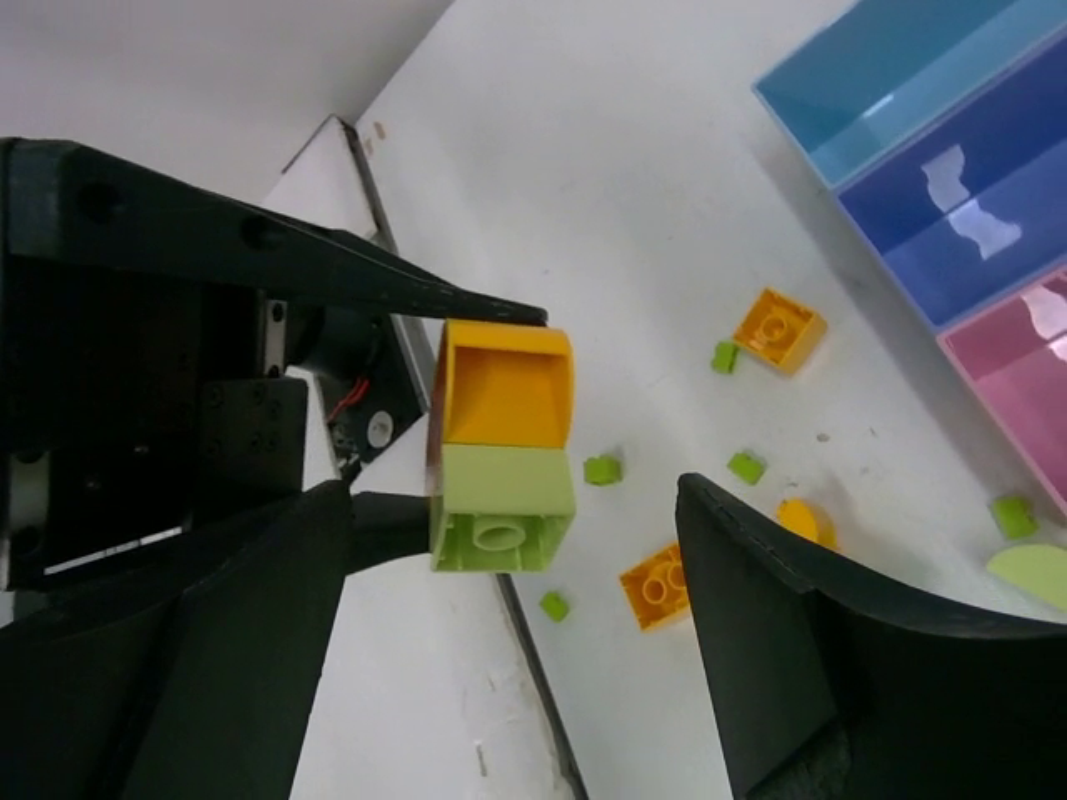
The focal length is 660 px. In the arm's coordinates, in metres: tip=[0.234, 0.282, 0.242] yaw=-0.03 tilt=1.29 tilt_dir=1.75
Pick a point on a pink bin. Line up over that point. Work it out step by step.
Pink bin: pixel (1009, 350)
Going straight down, the gripper lands at: (536, 496)
Error right in the image: about 0.101 m
Error up in the image: about 0.075 m
Image right, in the arm's axes = (cos(yaw), sin(yaw)) = (cos(-0.03), sin(-0.03)) = (1.000, -0.030)
Image up, in the arm's axes = (-sin(yaw), cos(yaw)) = (0.030, 1.000)
Move = error right * image right + error up * image up = 0.101 * (1.000, -0.030) + 0.075 * (0.030, 1.000) = (0.103, 0.072) m
New position = tip + move = (0.234, 0.282) + (0.103, 0.072) = (0.337, 0.354) m
Distance to move = sqrt(0.103^2 + 0.072^2) = 0.126 m
Lined up already (within 0.02 m)? 0.126 >= 0.02, so no
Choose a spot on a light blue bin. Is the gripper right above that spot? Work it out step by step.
Light blue bin: pixel (876, 75)
Going straight down, the gripper lands at: (536, 496)
Error right in the image: about 0.080 m
Error up in the image: about 0.226 m
Image right, in the arm's axes = (cos(yaw), sin(yaw)) = (cos(-0.03), sin(-0.03)) = (1.000, -0.030)
Image up, in the arm's axes = (-sin(yaw), cos(yaw)) = (0.030, 1.000)
Move = error right * image right + error up * image up = 0.080 * (1.000, -0.030) + 0.226 * (0.030, 1.000) = (0.087, 0.224) m
New position = tip + move = (0.234, 0.282) + (0.087, 0.224) = (0.321, 0.506) m
Distance to move = sqrt(0.087^2 + 0.224^2) = 0.240 m
Lined up (within 0.02 m)? 0.240 >= 0.02, so no
